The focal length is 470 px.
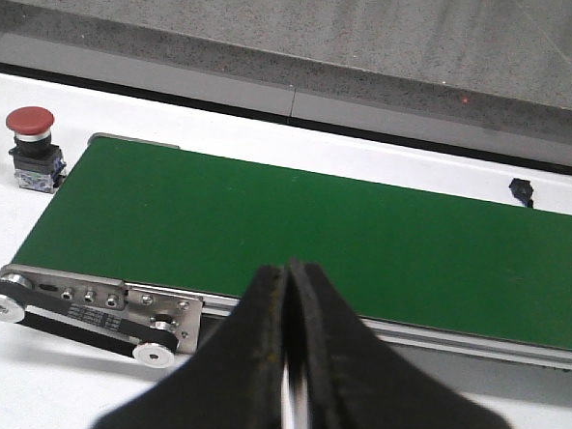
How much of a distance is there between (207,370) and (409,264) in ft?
1.05

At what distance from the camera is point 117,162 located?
402 millimetres

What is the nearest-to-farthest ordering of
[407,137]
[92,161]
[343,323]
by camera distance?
[343,323]
[92,161]
[407,137]

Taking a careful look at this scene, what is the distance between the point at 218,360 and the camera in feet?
0.24

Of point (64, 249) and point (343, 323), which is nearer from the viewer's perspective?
point (343, 323)

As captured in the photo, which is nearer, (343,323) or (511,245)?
(343,323)

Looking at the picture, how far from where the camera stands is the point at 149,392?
65 mm

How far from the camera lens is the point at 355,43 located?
1.962 feet

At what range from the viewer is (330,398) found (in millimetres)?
68

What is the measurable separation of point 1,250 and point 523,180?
0.57 m

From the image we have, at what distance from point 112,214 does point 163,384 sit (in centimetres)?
31.6

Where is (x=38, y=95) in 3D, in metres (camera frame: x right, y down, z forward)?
(-0.300, -0.145, 0.570)

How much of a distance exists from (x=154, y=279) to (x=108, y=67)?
36.7 centimetres

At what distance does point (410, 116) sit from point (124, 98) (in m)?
0.36

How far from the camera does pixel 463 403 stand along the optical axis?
0.06m

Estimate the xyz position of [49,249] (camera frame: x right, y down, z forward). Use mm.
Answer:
(-161, 24, 328)

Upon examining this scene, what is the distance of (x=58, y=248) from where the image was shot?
0.33 m

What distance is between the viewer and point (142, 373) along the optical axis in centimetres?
35.0

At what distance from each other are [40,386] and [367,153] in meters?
0.43

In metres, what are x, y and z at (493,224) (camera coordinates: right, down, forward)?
(0.182, 0.009, 0.421)

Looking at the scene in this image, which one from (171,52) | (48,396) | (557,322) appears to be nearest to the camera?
(48,396)

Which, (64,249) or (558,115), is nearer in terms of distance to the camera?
(64,249)

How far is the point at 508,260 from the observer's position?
39.3 centimetres
